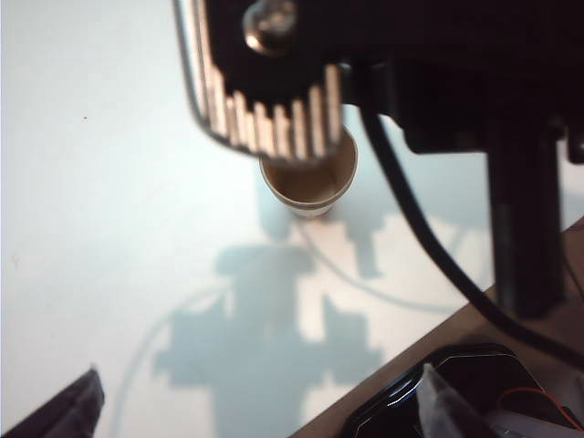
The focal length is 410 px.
What's the along-axis gap between the gripper tips and the tan cup @ <308, 191>? Close to 30.5 centimeters.
How far is the tan cup @ <308, 191> displaced sideways from the gripper fingers? It comes to 1.5 centimeters right.
